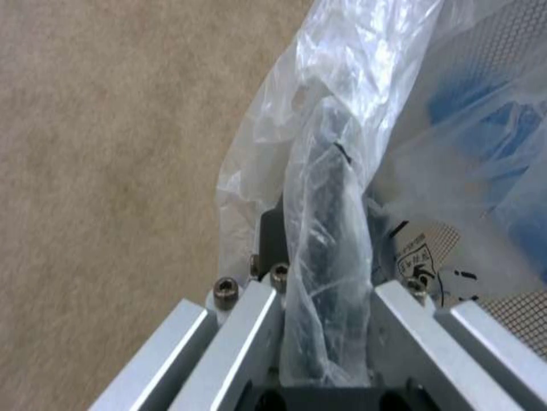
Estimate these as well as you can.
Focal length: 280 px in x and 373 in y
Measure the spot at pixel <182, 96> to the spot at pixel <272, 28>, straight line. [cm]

approx 25.1 cm

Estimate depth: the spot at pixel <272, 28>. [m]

0.618 m or so.

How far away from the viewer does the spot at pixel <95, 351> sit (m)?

Close to 0.349 m.

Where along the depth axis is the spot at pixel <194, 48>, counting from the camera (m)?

Roughly 0.540 m from the viewpoint.

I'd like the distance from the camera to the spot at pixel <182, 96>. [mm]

The depth is 500 mm.

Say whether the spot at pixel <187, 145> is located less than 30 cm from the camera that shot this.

no

